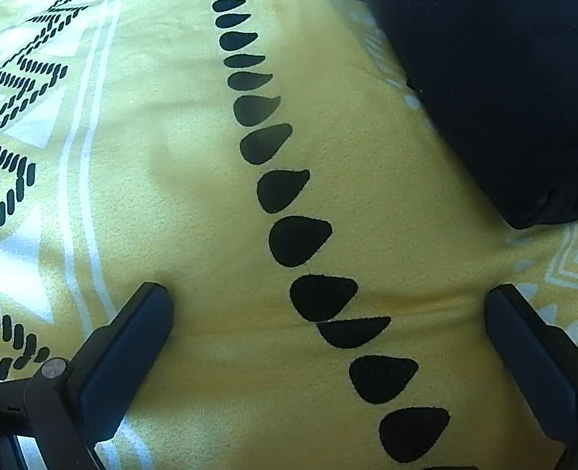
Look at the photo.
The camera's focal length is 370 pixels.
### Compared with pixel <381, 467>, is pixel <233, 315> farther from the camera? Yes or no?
yes

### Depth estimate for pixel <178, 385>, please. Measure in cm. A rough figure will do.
roughly 10 cm

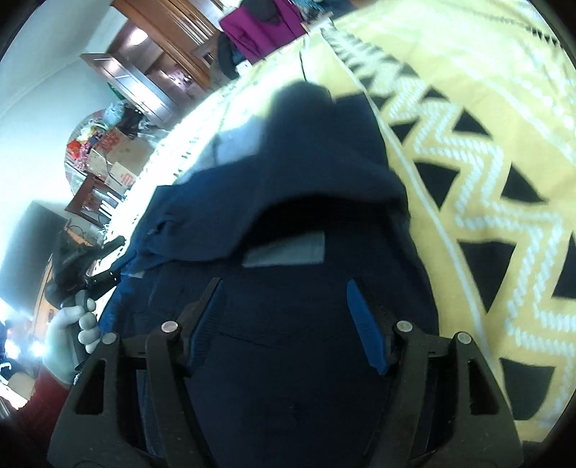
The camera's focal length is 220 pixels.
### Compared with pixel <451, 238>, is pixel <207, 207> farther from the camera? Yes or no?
yes

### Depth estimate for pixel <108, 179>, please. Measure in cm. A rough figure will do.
roughly 151 cm

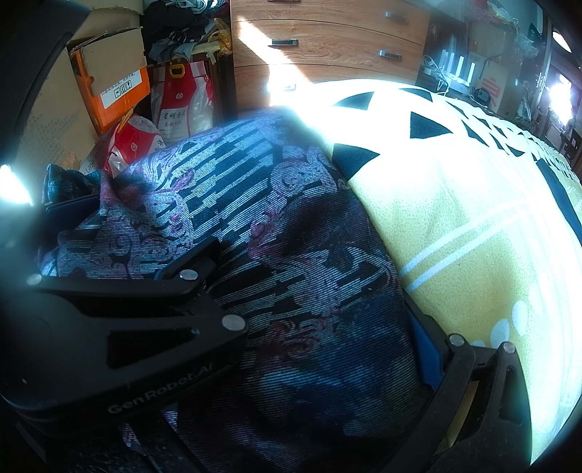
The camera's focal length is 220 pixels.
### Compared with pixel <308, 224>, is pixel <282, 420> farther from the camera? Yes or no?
no

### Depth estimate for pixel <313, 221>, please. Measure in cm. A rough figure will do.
roughly 12 cm

